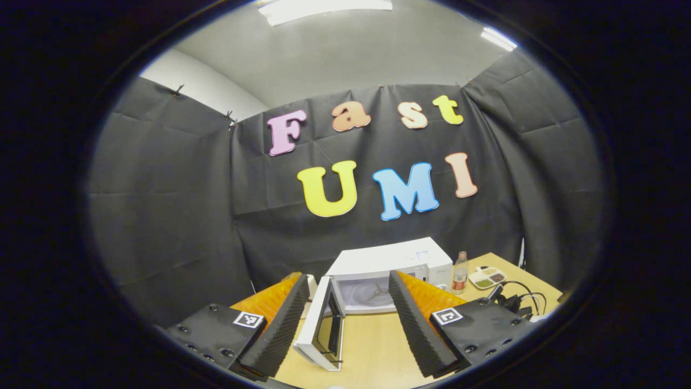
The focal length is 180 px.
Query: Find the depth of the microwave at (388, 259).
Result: ~583mm
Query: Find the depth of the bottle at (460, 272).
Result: ~490mm
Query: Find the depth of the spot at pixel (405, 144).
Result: ~978mm
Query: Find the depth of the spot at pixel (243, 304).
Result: ~76mm
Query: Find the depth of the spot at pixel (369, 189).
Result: ~979mm
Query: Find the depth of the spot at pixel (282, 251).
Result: ~938mm
